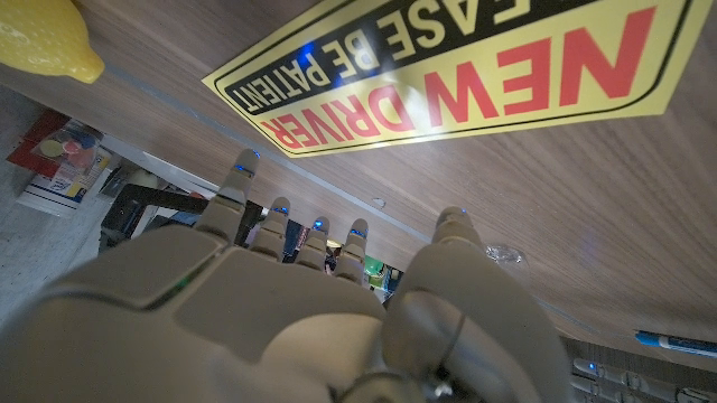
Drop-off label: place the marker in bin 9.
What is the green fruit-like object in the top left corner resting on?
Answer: It's yellow, not green, and rests on the wood-grain surface.
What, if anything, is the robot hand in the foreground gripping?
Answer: The robot hand isn't gripping anything.
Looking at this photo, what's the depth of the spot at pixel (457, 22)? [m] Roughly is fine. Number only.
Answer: 0.11
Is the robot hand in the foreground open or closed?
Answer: The hand is open, with its fingers and thumb apart.
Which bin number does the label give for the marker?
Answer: The label says the marker goes in bin 9.
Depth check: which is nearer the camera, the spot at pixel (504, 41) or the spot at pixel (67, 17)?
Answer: spot at pixel (504, 41)
